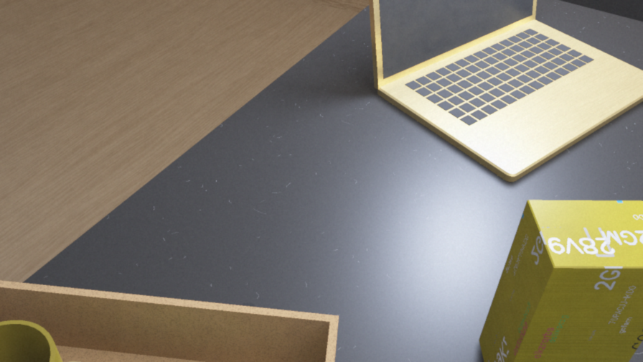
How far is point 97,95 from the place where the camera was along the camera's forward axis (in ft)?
7.803

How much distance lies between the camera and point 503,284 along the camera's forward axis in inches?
18.56

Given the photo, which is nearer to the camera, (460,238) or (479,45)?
(460,238)

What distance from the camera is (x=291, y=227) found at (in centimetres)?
62.8

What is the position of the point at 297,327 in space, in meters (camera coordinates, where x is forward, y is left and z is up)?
(0.462, 0.018, -0.108)

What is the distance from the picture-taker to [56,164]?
2074 mm

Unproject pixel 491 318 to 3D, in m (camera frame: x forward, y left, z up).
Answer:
(0.498, -0.137, -0.110)

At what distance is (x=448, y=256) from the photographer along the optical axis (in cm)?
60.6

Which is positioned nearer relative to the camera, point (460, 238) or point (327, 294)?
point (327, 294)

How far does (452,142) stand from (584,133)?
6.39 inches

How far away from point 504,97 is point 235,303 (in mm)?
446

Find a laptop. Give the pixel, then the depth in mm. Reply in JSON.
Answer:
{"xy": [496, 79], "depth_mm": 825}

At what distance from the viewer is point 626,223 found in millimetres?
409

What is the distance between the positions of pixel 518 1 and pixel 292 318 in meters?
0.667

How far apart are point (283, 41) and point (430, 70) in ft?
6.492

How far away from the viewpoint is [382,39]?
77.5cm

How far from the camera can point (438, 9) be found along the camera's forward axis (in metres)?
0.819

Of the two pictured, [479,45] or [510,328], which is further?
[479,45]
